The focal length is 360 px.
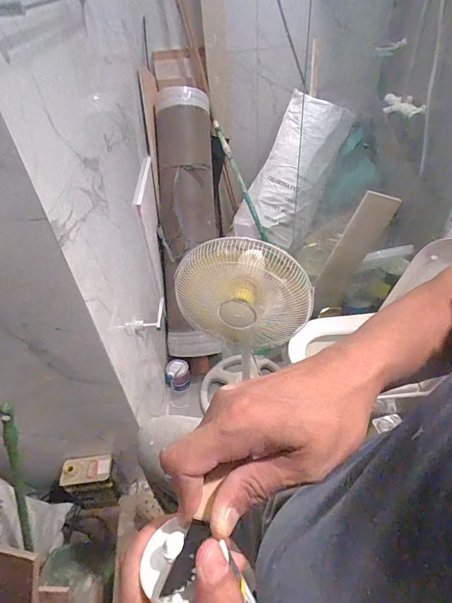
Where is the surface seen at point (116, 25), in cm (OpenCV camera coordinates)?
(-44.3, -111.3, 146.0)

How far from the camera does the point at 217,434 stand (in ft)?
0.666

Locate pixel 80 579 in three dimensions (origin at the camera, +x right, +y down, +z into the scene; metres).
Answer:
(-0.493, 0.941, 1.225)

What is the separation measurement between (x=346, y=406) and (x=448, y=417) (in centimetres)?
7.4

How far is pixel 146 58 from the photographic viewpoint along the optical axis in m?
1.772

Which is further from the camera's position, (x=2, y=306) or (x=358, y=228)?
(x=358, y=228)

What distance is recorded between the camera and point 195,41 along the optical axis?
179.0 centimetres

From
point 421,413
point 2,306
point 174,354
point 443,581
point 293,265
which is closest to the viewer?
point 443,581

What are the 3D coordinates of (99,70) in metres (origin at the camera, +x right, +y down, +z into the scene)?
(-0.428, -0.782, 1.223)

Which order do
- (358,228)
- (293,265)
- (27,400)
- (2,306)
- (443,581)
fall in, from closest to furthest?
(443,581)
(2,306)
(293,265)
(27,400)
(358,228)

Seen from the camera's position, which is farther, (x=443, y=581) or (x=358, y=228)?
(x=358, y=228)

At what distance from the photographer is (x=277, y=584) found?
13.27 inches

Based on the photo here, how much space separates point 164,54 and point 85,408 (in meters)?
1.693

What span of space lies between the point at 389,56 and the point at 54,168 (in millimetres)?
2062

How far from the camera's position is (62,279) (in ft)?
2.508

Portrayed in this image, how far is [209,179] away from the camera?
1798mm

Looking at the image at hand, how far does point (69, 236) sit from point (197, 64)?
1.539m

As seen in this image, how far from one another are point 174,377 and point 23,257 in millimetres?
1102

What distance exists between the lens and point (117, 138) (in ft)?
3.993

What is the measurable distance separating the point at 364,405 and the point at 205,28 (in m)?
2.015

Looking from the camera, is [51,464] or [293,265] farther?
[51,464]

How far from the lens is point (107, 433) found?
1.287 meters

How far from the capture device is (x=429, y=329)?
0.985 ft
